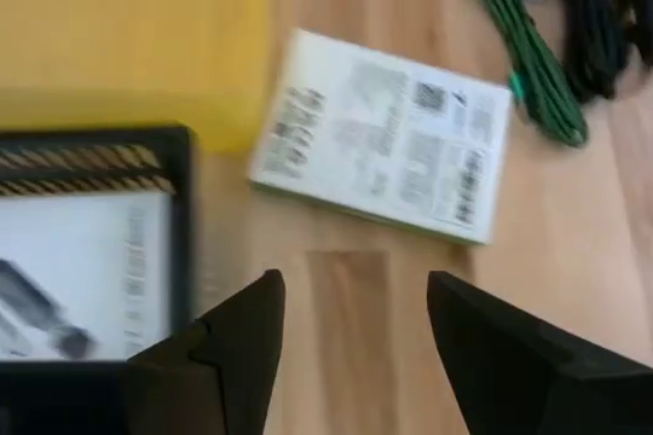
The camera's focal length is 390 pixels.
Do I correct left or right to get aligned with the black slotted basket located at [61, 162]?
Left
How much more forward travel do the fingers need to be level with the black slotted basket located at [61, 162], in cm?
Approx. 5 centimetres
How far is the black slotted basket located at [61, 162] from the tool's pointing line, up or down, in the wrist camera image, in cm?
Up 3 centimetres
